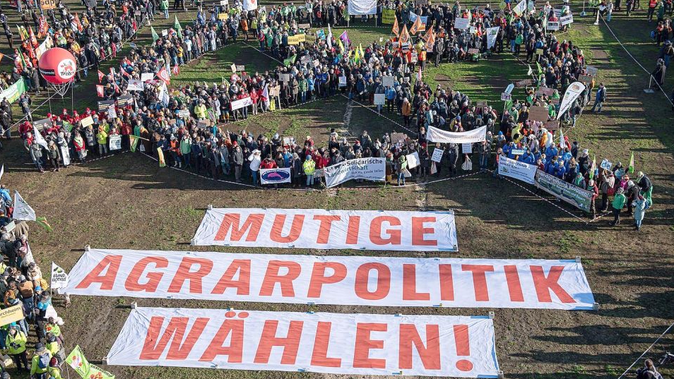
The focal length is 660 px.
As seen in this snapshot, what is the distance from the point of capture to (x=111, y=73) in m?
34.7

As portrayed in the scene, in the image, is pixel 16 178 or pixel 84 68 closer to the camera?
pixel 16 178

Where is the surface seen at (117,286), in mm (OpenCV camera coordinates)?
(-7467, 3319, 22363)

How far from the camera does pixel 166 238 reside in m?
24.7

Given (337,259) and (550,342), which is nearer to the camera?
(550,342)

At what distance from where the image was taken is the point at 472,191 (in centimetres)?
2688

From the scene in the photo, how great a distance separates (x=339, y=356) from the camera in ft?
63.0

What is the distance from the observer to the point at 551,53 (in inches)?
1398

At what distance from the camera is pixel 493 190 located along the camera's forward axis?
26.9m

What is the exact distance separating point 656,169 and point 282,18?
24.6 metres

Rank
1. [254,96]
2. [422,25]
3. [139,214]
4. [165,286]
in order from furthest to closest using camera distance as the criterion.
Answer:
[422,25] → [254,96] → [139,214] → [165,286]

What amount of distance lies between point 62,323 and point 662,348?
17.7 metres

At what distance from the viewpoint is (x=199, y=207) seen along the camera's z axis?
26589 mm

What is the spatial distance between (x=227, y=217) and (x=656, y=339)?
15.5 meters

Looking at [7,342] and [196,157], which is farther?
[196,157]

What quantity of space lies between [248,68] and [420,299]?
2265cm

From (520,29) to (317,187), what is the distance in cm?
1838

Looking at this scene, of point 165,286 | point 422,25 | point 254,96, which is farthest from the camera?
point 422,25

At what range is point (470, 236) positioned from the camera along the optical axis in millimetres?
24175

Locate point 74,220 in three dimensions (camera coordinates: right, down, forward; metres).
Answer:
(-10.45, 1.24, 26.16)

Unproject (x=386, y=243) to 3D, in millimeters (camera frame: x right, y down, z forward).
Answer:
(1813, 1980, 23944)

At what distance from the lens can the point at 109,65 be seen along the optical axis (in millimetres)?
40136

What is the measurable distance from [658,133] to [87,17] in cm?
3484
